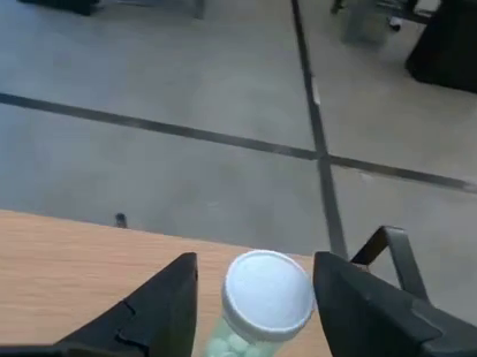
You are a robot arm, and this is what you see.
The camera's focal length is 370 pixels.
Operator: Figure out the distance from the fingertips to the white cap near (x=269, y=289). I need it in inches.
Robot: 0.3
